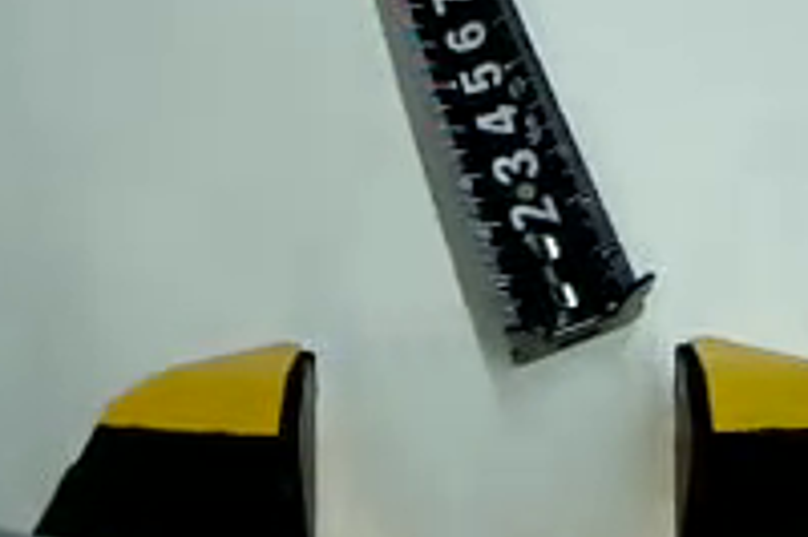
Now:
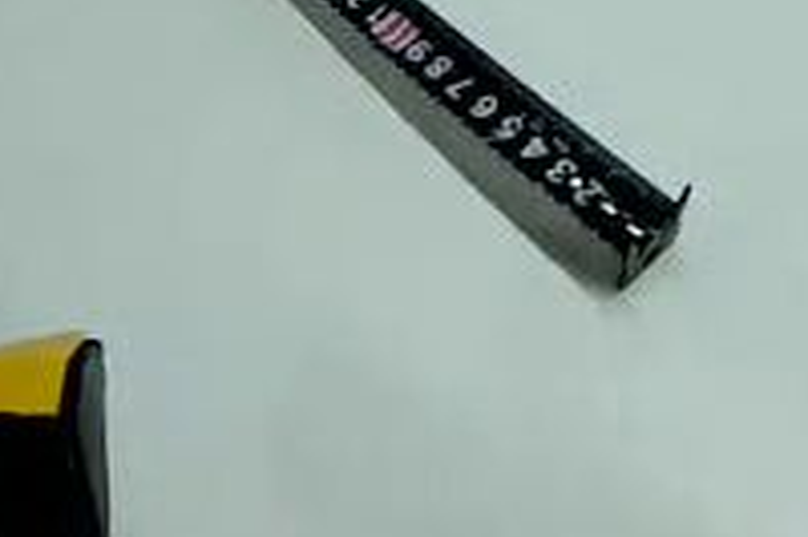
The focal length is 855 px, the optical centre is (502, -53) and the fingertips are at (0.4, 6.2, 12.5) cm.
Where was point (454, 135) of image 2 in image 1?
[412, 59]
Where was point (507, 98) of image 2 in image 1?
[498, 35]
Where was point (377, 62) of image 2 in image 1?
out of view
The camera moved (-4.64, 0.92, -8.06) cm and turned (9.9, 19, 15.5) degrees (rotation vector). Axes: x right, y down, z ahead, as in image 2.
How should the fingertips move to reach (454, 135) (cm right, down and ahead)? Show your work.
Match in image 1: (412, 59)
Lens distortion: small
Without the rotation = (412, 59) rotated by (-9.9, -19, -15.5) degrees = (157, 297)
Disparity in x = 157 - 454 = -297 px
Pixels from centre = 157 - 502 = -345 px
Depth = (focal length · move right - pixels from centre · move ahead) / disparity = (855 · (-4.64) - (-345) · (-8.06)) / (-297) = (-3967.2 - 2780.7) / (-297) = -6747.9 / (-297) = 22.7 cm
Right of the camera = (x - centre x) · depth / focal length = (454 - 502) · 22.7 / 855 = -1.3 cm
Down from the camera = (y - centre y) · depth / focal length = (135 - (-53)) · 22.7 / 855 = 5.0 cm
From the fingertips = (right, down, depth) - fingertips = (-1.3, 5.0, 22.7) - (0.4, 6.2, 12.5) = (-1.7, -1.2, 10.2) cm
Between the fingers? no
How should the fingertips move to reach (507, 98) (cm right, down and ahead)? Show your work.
Match in image 1: (498, 35)
Lens distortion: small
Without the rotation = (498, 35) rotated by (-9.9, -19, -15.5) degrees = (249, 236)
Disparity in x = 249 - 507 = -258 px
Pixels from centre = 249 - 502 = -253 px
Depth = (focal length · move right - pixels from centre · move ahead) / disparity = (855 · (-4.64) - (-253) · (-8.06)) / (-258) = (-3967.2 - 2039.18) / (-258) = -6006.38 / (-258) = 23.3 cm
Right of the camera = (x - centre x) · depth / focal length = (507 - 502) · 23.3 / 855 = 0.1 cm
Down from the camera = (y - centre y) · depth / focal length = (98 - (-53)) · 23.3 / 855 = 4.1 cm
From the fingertips = (right, down, depth) - fingertips = (0.1, 4.1, 23.3) - (0.4, 6.2, 12.5) = (-0.3, -2.1, 10.8) cm
Between the fingers? no
